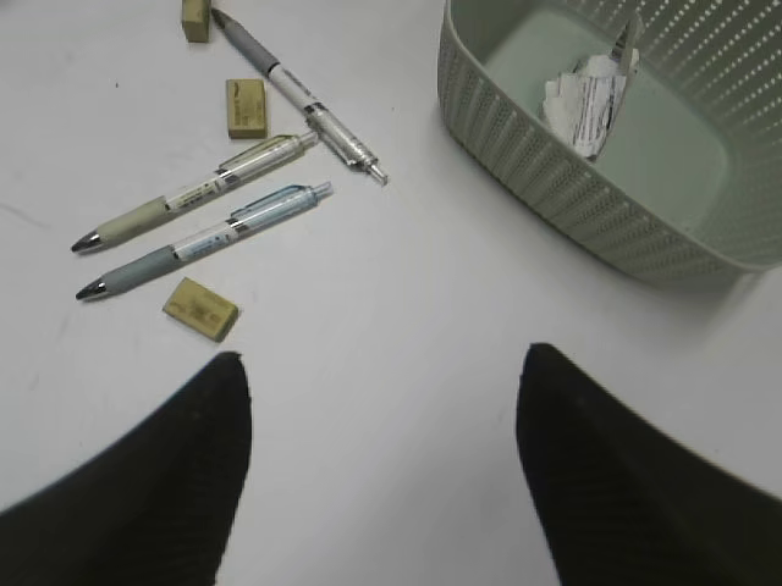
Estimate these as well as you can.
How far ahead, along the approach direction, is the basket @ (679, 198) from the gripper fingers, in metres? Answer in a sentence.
For the fingertips to be even with the basket @ (679, 198), the arm must advance 0.251 metres.

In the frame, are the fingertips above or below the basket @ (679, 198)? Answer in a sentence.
In the frame, the fingertips are below the basket @ (679, 198).

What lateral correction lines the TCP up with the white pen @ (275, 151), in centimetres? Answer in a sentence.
For the fingers to line up with the white pen @ (275, 151), the hand should shift 5.9 centimetres left.

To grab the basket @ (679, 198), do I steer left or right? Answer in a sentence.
To reach the basket @ (679, 198), the hand has to go right.

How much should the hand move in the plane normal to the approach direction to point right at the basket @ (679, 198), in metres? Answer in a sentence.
To line the gripper up with the basket @ (679, 198) in its own frame, it should move 0.184 metres right and 0.040 metres down.

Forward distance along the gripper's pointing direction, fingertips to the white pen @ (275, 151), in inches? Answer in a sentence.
Ignoring sideways offset, the white pen @ (275, 151) is ahead of the fingertips along the gripper's axis by 9.5 inches.

